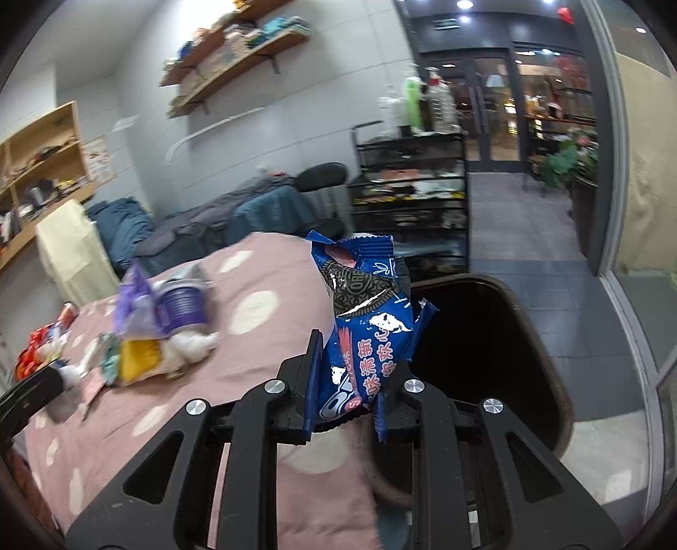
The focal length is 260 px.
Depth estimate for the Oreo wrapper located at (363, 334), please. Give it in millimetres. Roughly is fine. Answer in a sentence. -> It's roughly 99 millimetres from the lens.
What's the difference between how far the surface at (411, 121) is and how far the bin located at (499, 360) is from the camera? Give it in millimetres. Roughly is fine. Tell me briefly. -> Something like 433 millimetres.
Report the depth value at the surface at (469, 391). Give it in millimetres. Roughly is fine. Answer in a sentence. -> It's roughly 443 millimetres from the lens.
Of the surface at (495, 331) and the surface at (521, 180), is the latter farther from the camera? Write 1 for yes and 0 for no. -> 1
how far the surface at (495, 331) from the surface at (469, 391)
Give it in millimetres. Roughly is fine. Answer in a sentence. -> I'd say 194 millimetres.
